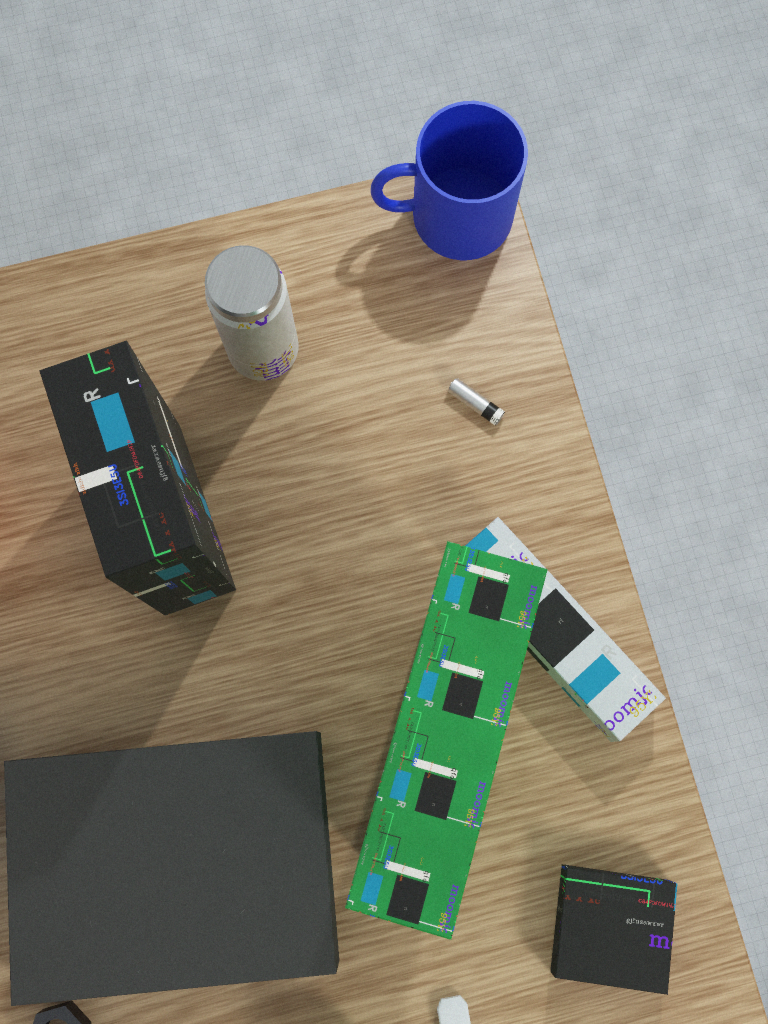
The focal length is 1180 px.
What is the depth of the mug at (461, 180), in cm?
100.6
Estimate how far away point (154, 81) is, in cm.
205.9
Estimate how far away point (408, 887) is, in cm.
59.7
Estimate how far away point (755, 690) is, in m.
1.843
